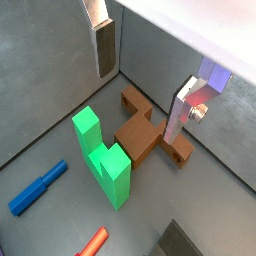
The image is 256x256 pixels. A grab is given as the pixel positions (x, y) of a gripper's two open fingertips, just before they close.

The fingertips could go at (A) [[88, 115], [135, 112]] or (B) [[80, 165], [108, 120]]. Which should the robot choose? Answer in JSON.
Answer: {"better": "B", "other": "slips"}

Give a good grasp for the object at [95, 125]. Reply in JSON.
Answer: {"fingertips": [[91, 183], [109, 128]]}

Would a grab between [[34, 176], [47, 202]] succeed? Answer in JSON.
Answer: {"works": true}

